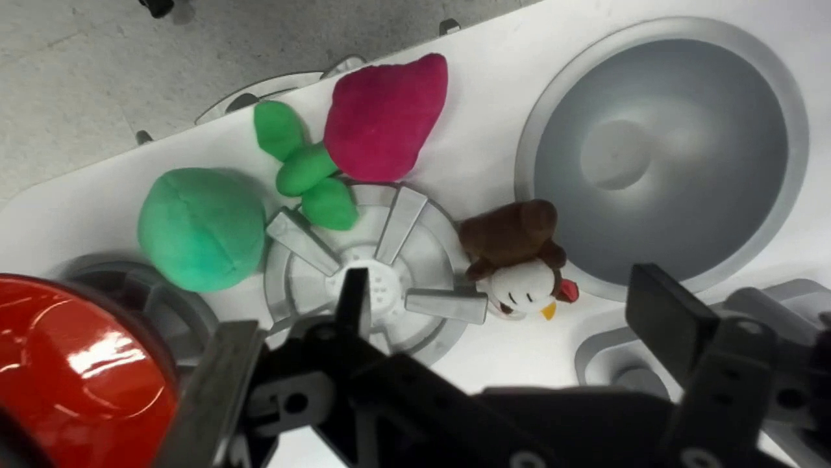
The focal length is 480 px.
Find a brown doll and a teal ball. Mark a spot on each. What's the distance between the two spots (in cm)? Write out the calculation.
Brown doll: at (508, 233), depth ≈ 25.8 cm
Teal ball: at (202, 227), depth ≈ 23.9 cm
Gap across the image ≈ 15.7 cm
Depth gap = 25.8 − 23.9 = 1.9 cm
Straight-line distance = √(gap across the image² + depth gap²) = √(15.7² + 1.9²) = 15.8 cm
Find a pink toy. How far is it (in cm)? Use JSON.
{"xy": [387, 120], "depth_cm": 24.0}
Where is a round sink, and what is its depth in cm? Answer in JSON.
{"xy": [525, 155], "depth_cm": 28.0}
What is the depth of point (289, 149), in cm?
27.6
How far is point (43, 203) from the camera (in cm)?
30.7
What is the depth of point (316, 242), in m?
0.275
